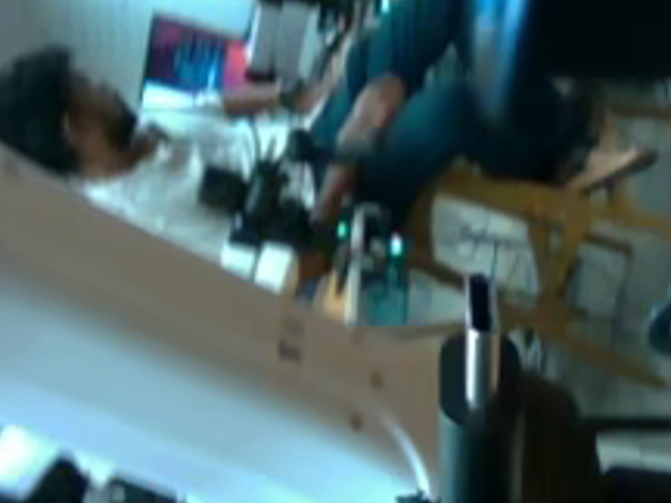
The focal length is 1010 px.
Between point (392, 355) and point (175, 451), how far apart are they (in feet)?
0.227

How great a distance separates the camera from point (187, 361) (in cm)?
27.4

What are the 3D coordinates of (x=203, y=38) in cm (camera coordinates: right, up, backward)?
(-48.9, 82.0, -395.7)

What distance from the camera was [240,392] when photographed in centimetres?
27.9

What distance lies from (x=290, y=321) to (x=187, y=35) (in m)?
3.804

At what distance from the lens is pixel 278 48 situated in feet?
10.991

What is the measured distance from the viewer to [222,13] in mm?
4046

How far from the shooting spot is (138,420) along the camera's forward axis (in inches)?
10.99

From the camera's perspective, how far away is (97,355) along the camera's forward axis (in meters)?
0.267

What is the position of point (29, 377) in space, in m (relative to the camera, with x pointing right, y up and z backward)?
(-0.074, -0.030, -0.267)

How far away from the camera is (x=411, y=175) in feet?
6.792

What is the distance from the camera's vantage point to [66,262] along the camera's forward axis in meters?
0.267

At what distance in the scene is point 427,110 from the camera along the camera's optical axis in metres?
2.020

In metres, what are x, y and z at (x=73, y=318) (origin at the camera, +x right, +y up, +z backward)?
(-0.062, -0.016, -0.262)
